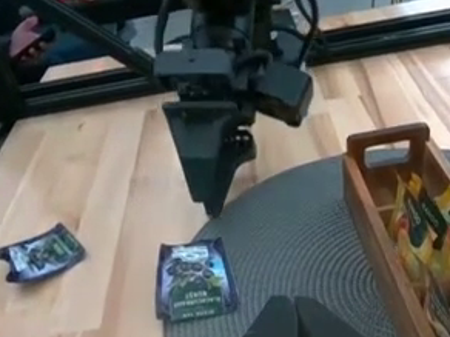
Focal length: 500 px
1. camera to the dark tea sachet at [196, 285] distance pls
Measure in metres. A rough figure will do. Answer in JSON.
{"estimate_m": 0.40}
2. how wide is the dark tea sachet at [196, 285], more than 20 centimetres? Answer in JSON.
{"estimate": false}
